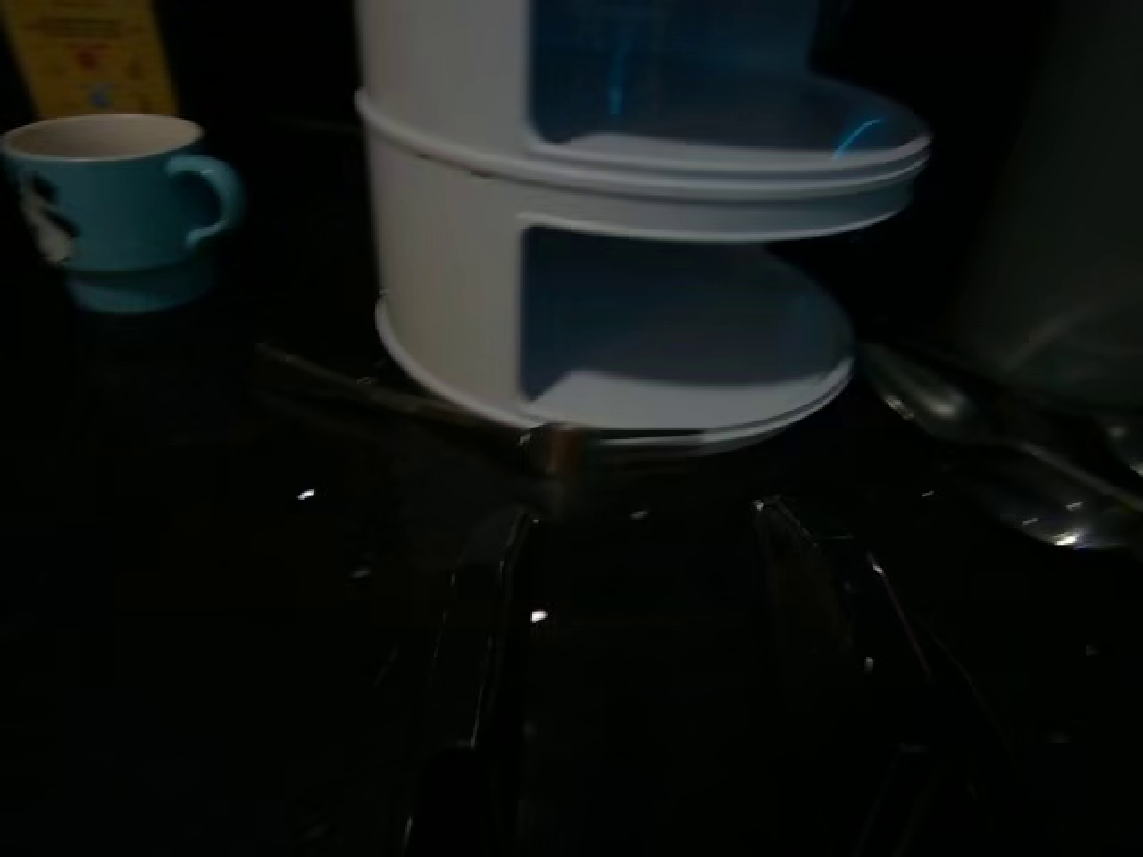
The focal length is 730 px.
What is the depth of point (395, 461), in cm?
27.5
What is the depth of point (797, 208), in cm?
23.6
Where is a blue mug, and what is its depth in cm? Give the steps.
Location: (125, 206)
Edge pixels: (37, 239), (231, 167)
Size in pixels = sqrt((231 - 37)^2 + (239 - 167)^2) = 207 px
Real size: about 9.4 cm
Depth = focal length * real size / size in pixels = 730 * 9.4 / 207 = 33.1 cm
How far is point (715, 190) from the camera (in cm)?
22.5
